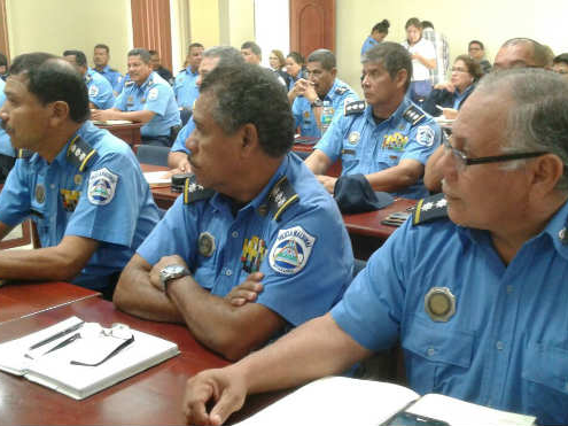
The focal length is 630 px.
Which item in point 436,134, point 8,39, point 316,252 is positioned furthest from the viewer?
point 8,39

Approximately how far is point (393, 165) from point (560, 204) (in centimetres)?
252

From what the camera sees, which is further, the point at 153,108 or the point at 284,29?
the point at 284,29

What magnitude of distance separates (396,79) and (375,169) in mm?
528

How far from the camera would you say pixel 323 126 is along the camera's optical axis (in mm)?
5854

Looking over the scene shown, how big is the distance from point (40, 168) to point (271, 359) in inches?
58.7

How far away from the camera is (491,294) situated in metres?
1.19

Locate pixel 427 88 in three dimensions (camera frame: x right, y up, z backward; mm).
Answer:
(2057, 1777, -9034)

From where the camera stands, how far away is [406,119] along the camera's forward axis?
11.9 feet

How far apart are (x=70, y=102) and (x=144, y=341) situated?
117 centimetres

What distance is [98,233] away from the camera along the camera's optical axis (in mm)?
2077

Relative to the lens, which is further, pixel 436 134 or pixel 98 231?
pixel 436 134

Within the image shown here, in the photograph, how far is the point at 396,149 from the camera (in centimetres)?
361

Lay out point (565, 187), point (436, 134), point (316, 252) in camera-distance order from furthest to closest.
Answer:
point (436, 134) → point (316, 252) → point (565, 187)

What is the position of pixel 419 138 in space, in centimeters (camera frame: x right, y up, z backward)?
(75, 42, -351)

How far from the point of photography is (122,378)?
1.25 metres

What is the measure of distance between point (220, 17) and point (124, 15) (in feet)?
5.90

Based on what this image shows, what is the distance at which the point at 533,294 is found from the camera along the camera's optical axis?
1144mm

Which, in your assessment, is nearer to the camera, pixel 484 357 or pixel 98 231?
pixel 484 357

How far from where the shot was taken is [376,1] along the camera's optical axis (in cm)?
1007

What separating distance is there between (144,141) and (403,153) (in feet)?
11.5

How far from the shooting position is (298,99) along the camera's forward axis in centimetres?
629

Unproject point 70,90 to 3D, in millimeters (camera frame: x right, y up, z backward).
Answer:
(-743, 428, -2239)
